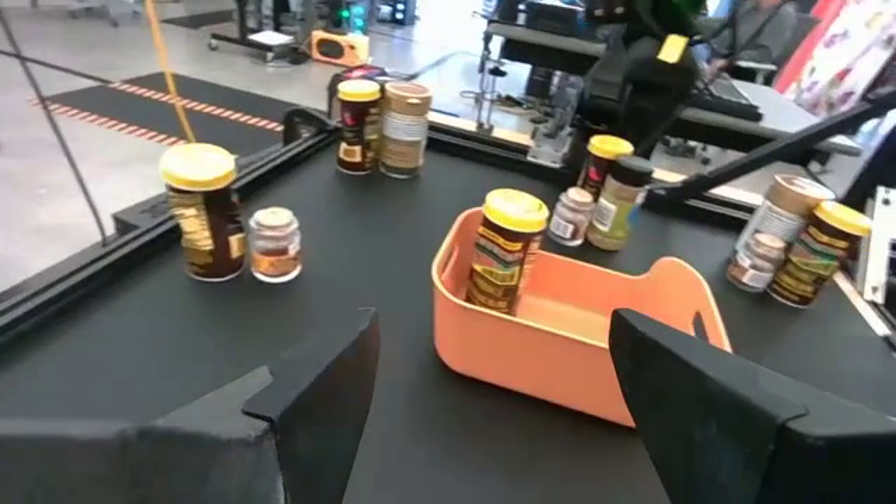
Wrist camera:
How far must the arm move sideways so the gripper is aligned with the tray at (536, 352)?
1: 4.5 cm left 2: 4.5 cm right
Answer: 2
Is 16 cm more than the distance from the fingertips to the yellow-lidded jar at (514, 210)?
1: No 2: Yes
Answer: 1
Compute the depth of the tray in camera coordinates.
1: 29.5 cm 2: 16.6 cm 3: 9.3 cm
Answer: 1
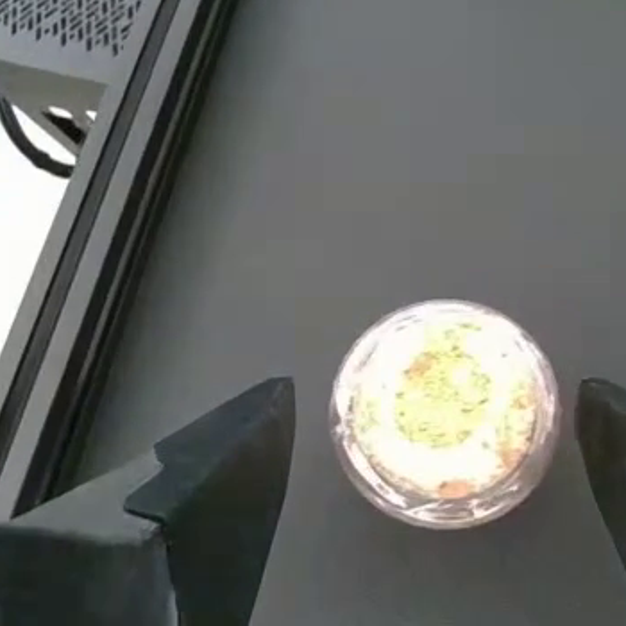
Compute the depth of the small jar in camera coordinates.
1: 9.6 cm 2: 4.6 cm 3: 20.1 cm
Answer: 1
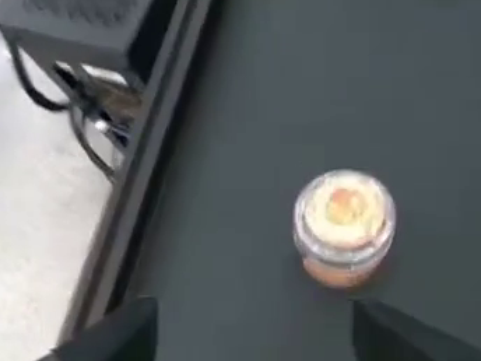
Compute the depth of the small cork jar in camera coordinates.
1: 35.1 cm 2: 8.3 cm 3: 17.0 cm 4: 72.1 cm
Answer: 3
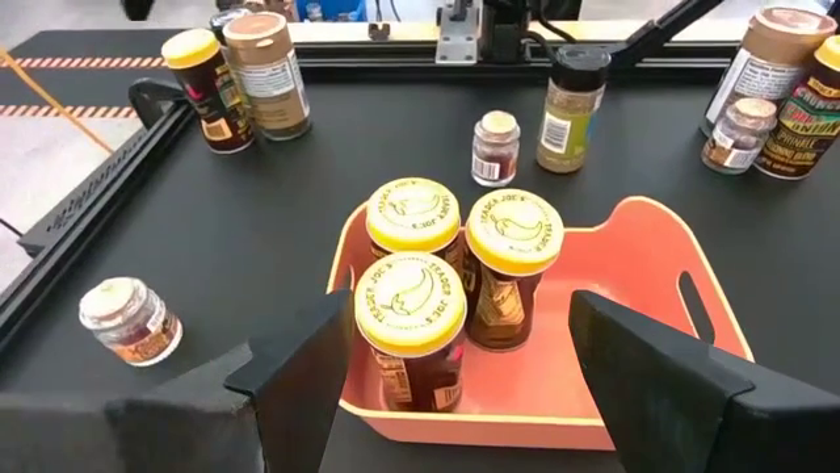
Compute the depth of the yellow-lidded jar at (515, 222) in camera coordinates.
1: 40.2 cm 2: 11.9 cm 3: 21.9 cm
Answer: 3
